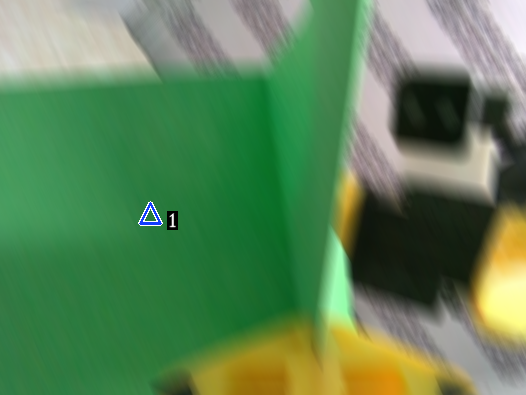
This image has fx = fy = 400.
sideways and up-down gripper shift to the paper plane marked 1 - 2.4 inches to the left and 0.2 inches up.
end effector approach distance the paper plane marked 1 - 2.2 inches.
